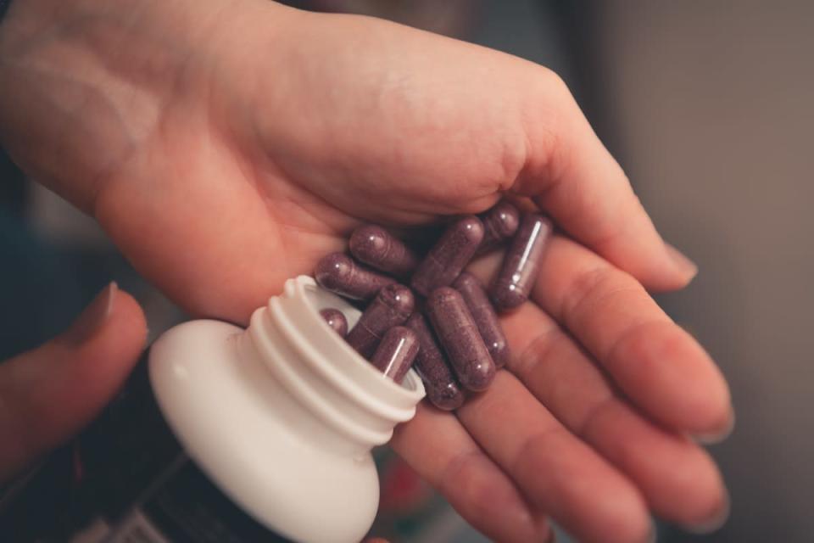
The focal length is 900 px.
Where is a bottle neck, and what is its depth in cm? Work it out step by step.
Position in the image: (326, 371)
Opposite edges: (269, 301), (387, 440)
Span in the image = √((387 - 269)² + (440 - 301)²) = 182 px
Real span ≈ 3.1 cm
Distance = focal length × real span / span in the image = 900 × 3.1 / 182 = 15.3 cm
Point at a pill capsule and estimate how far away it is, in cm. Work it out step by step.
Position in the image: (460, 338)
Opposite edges: (437, 288), (484, 389)
Span in the image = √((484 - 437)² + (389 - 288)²) = 111 px
Real span ≈ 2.2 cm
Distance = focal length × real span / span in the image = 900 × 2.2 / 111 = 17.8 cm
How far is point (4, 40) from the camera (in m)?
0.19
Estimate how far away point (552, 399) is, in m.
0.18
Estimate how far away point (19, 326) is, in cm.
21.1
